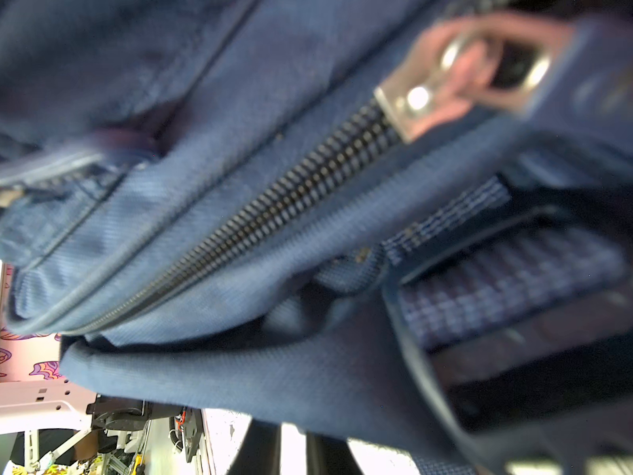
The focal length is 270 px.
The spot at pixel 147,344 and the spot at pixel 93,247: distance in m? Answer in a sentence.
Measured point to point, the spot at pixel 147,344 and the spot at pixel 93,247 are 0.036 m apart.
I'd like to know the distance between the spot at pixel 434,99 and the spot at pixel 504,188. Answer in m. Answer in a sentence.
distance from the spot at pixel 434,99 to the spot at pixel 504,188 is roughly 0.027 m
Is the spot at pixel 434,99 further back in the scene than the spot at pixel 147,344?
no
What's the z-distance of the spot at pixel 504,188 from the camera in m? Answer in a sentence.
From where the picture was taken, the spot at pixel 504,188 is about 0.061 m away.
From where this photo was taken, how far away is the spot at pixel 315,421 in m? Answer in a sentence.
The camera sees the spot at pixel 315,421 at a depth of 0.067 m.
How far into the scene is the spot at pixel 93,247, counting from the camera in m? Answer in a sentence.
The camera is separated from the spot at pixel 93,247 by 0.065 m.
